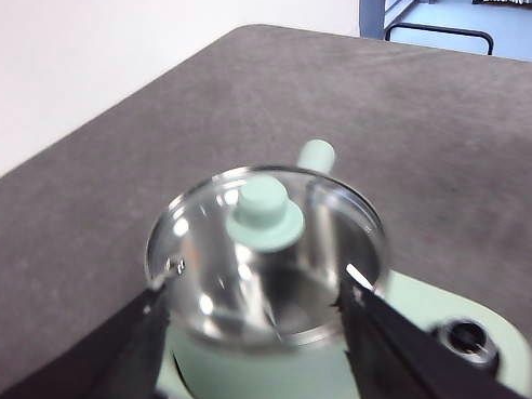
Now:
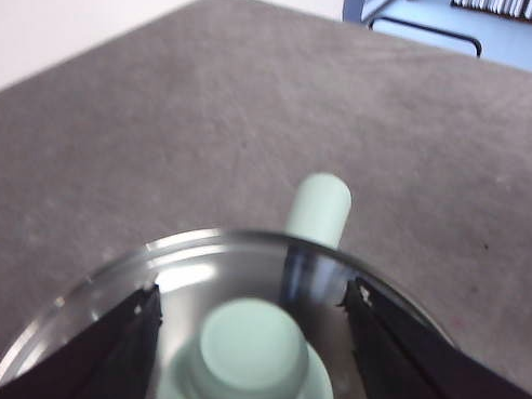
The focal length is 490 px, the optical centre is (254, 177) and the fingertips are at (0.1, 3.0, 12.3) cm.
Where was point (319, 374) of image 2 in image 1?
[297, 209]
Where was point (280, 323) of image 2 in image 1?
[276, 184]
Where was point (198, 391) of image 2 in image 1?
[243, 214]
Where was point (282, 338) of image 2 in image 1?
[277, 190]
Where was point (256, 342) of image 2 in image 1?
[266, 191]
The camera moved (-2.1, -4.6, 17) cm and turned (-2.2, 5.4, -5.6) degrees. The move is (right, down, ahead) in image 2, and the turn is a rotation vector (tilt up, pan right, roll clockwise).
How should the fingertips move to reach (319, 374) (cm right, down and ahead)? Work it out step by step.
In image 1: (297, 209)
Lens distortion: small
Corrected for the turn = (297, 209) rotated by (2.2, -5.4, 5.6) degrees = (248, 192)
Parallax in y = 192 − 374 = -182 px
Pixels from centre = 192 − 177 = 15 px
Depth = (focal length × move down − pixels from centre × move ahead) / parallax = (490 × (-4.6) − 15 × 17) / (-182) = (-2254 − 255) / (-182) = -2509 / (-182) = 13.8 cm
Right of the camera = (x − centre x) × depth / focal length = (319 − 254) × 13.8 / 490 = 1.8 cm
Down from the camera = (y − centre y) × depth / focal length = (374 − 177) × 13.8 / 490 = 5.5 cm
From the fingertips = (right, down, depth) − fingertips = (1.8, 5.5, 13.8) − (0.1, 3.0, 12.3) = (1.7, 2.5, 1.5) cm
Between the fingers? no
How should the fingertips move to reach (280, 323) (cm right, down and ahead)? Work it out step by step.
In image 1: (276, 184)
Lens distortion: small
Corrected for the turn = (276, 184) rotated by (2.2, -5.4, 5.6) degrees = (230, 165)
Parallax in y = 165 − 323 = -158 px
Pixels from centre = 165 − 177 = -12 px
Depth = (focal length × move down − pixels from centre × move ahead) / parallax = (490 × (-4.6) − (-12) × 17) / (-158) = (-2254 − (-204)) / (-158) = -2050 / (-158) = 13.0 cm
Right of the camera = (x − centre x) × depth / focal length = (280 − 254) × 13.0 / 490 = 0.7 cm
Down from the camera = (y − centre y) × depth / focal length = (323 − 177) × 13.0 / 490 = 3.9 cm
From the fingertips = (right, down, depth) − fingertips = (0.7, 3.9, 13.0) − (0.1, 3.0, 12.3) = (0.6, 0.9, 0.7) cm
Between the fingers? maybe
